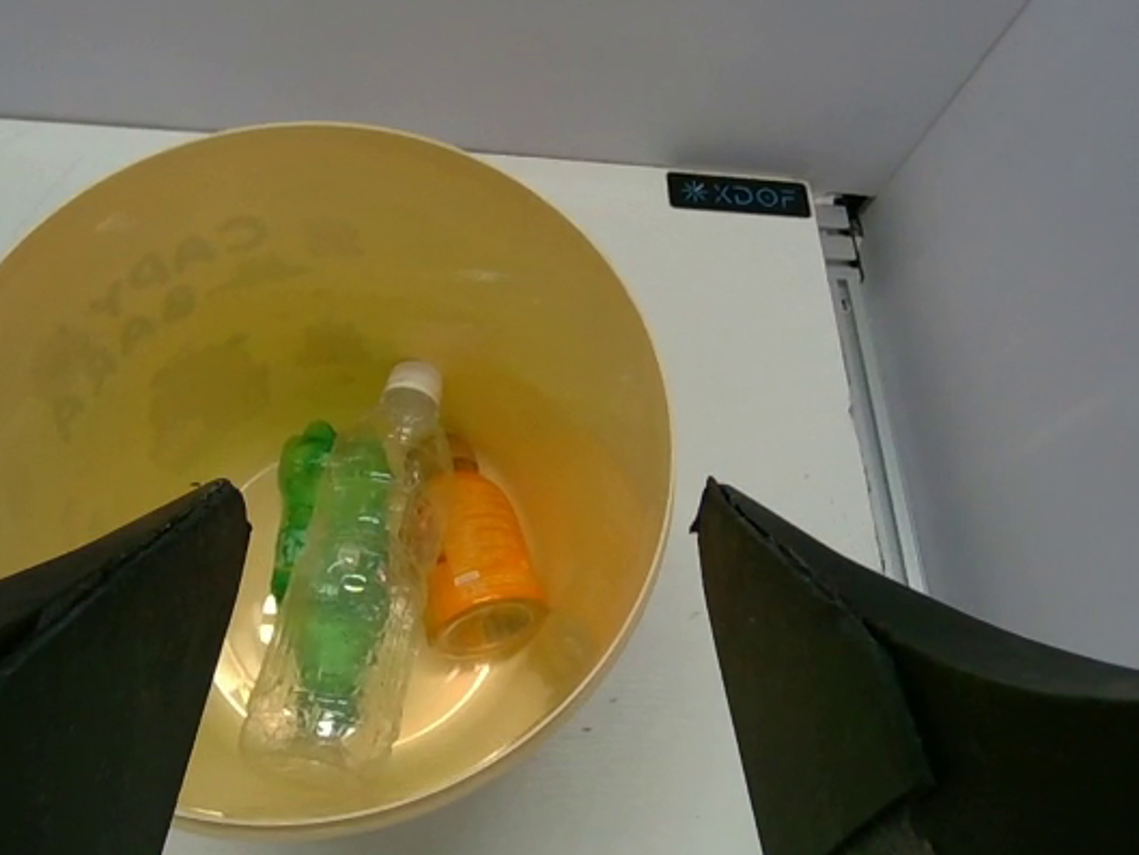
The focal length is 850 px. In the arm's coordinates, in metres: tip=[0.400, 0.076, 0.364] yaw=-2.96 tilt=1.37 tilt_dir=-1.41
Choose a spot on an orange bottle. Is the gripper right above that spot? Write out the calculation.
Orange bottle: at (485, 601)
Spot straight below the gripper: (437, 730)
Offset right in the picture ≈ 0.021 m
Offset up in the picture ≈ 0.056 m
Picture right, in the arm's axes = (cos(yaw), sin(yaw)) = (cos(-2.96), sin(-2.96)) = (-0.984, -0.181)
Picture up, in the arm's axes = (-sin(yaw), cos(yaw)) = (0.181, -0.984)
Move = offset right · picture right + offset up · picture up = 0.021 · (-0.984, -0.181) + 0.056 · (0.181, -0.984) = (-0.011, -0.059) m
Goal = tip + move = (0.400, 0.076) + (-0.011, -0.059) = (0.389, 0.017) m
Length of the move = √((-0.011)² + (-0.059)²) = 0.060 m
Lined up (within 0.02 m)? 0.060 ≥ 0.02, so no
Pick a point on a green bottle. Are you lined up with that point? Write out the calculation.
Green bottle: at (306, 449)
Spot straight below the gripper: (437, 730)
Offset right in the picture ≈ -0.078 m
Offset up in the picture ≈ 0.138 m
Picture right, in the arm's axes = (cos(yaw), sin(yaw)) = (cos(-2.96), sin(-2.96)) = (-0.984, -0.181)
Picture up, in the arm's axes = (-sin(yaw), cos(yaw)) = (0.181, -0.984)
Move = offset right · picture right + offset up · picture up = -0.078 · (-0.984, -0.181) + 0.138 · (0.181, -0.984) = (0.102, -0.122) m
Goal = tip + move = (0.400, 0.076) + (0.102, -0.122) = (0.502, -0.046) m
Length of the move = √(0.102² + (-0.122)²) = 0.159 m
Lined up (within 0.02 m)? 0.159 ≥ 0.02, so no
